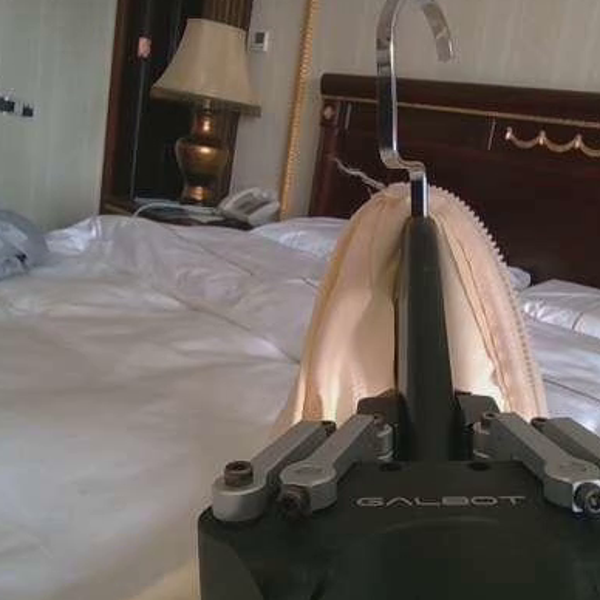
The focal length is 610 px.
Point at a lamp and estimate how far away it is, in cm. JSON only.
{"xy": [206, 75], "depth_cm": 234.3}
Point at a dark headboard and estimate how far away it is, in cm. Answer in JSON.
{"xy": [563, 214], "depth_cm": 177.4}
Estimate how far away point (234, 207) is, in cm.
233.1
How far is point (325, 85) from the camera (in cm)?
228.1
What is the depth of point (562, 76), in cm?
180.7
